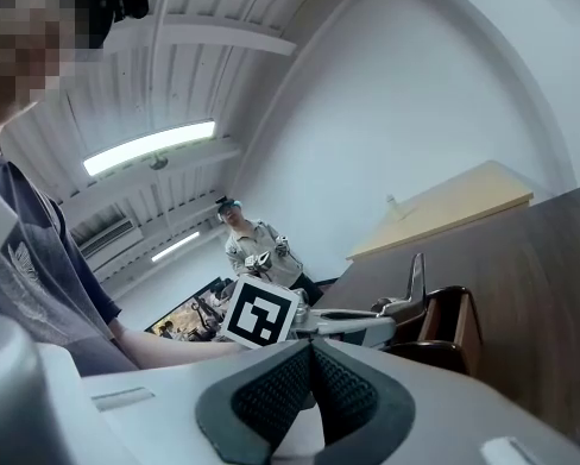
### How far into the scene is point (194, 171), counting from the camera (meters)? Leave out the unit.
3.05

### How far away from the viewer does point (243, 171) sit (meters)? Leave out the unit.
3.19

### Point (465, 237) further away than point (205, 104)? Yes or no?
no

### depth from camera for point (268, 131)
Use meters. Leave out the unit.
2.34

